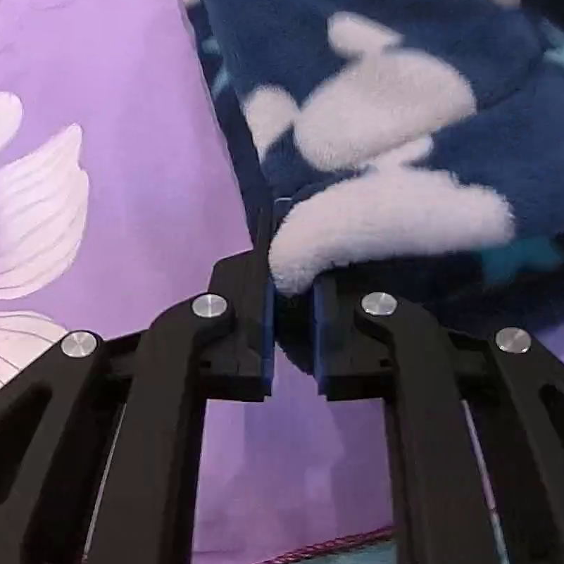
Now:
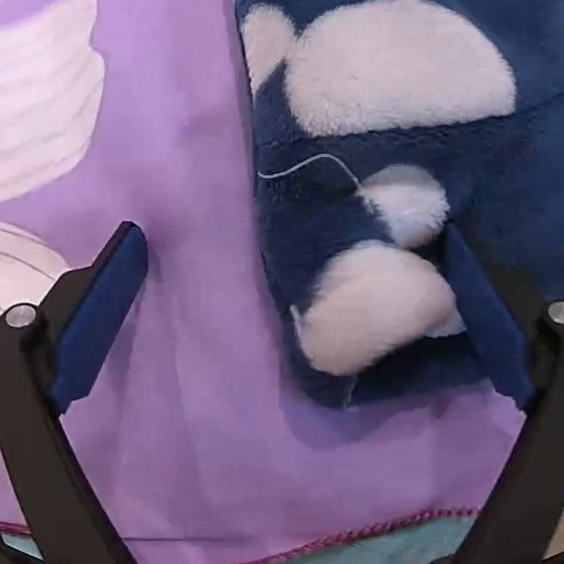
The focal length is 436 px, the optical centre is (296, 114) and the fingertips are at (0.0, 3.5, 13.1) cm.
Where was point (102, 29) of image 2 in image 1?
[87, 153]
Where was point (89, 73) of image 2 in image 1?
[79, 189]
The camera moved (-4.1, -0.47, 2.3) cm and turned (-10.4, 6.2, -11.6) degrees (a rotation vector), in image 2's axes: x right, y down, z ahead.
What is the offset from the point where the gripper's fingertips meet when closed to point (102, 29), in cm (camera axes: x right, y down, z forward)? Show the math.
In image 1: (87, 153)
Lens distortion: too large to triangulate
Depth ≈ 15.1 cm
Right of the camera ≈ -7.4 cm
Down from the camera ≈ -3.2 cm
Offset = (right, down, depth) - fingertips = (-7.4, -3.2, 15.1) - (0.0, 3.5, 13.1) = (-7.4, -6.7, 2.0) cm
Between the fingers? no
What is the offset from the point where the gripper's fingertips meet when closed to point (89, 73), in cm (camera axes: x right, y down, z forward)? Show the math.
In image 1: (79, 189)
Lens distortion: too large to triangulate
Depth ≈ 14.0 cm
Right of the camera ≈ -7.3 cm
Down from the camera ≈ -1.4 cm
Offset = (right, down, depth) - fingertips = (-7.3, -1.4, 14.0) - (0.0, 3.5, 13.1) = (-7.3, -4.9, 0.9) cm
Between the fingers? no
